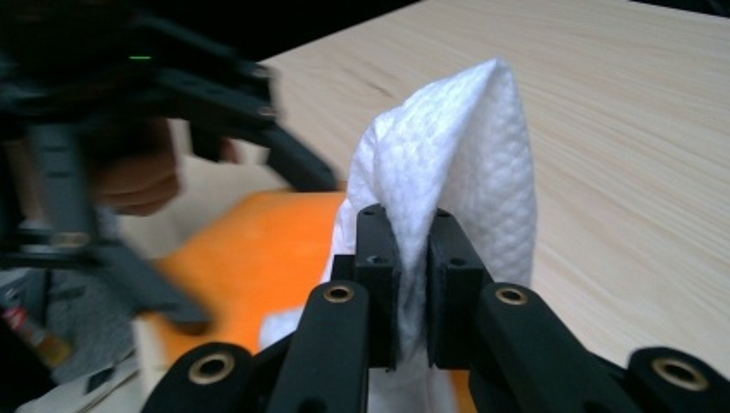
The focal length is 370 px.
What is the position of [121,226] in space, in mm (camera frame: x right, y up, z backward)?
(-189, -15, -290)

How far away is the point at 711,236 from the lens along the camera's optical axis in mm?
208

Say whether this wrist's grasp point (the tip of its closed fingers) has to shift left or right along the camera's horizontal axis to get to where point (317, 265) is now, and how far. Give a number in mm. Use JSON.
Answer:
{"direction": "left", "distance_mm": 24}

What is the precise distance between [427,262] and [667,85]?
35.4cm

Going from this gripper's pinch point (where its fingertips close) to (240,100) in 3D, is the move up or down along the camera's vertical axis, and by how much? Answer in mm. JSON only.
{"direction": "up", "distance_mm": 52}

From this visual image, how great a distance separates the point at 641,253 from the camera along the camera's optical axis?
20.7 cm

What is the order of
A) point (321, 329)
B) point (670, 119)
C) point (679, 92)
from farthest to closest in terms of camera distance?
point (679, 92) → point (670, 119) → point (321, 329)

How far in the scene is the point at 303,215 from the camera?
13.9 cm

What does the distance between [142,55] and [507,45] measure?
0.380 m

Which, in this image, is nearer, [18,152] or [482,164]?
[482,164]

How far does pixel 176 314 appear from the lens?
112 millimetres

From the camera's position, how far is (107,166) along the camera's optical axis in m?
0.158

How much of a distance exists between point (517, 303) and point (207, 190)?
0.289 meters

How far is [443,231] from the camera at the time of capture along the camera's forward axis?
89mm

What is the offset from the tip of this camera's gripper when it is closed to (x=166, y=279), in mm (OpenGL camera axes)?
(-71, -14, -4)

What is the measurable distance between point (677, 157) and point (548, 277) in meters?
0.144

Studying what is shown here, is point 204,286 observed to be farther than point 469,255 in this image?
Yes

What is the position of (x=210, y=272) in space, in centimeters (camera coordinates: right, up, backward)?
(-5.5, -2.3, -13.4)

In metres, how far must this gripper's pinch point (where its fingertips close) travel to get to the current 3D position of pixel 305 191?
0.062

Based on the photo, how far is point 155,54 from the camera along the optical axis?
154 mm

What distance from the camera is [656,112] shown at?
11.45 inches

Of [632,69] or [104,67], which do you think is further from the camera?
[632,69]

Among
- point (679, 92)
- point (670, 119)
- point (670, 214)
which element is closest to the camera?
point (670, 214)

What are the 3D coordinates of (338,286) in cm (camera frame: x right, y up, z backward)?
(-0.5, -1.5, -7.1)

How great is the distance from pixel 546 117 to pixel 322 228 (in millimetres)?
255

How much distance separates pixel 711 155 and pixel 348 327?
0.310 m

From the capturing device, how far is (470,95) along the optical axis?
0.293 ft
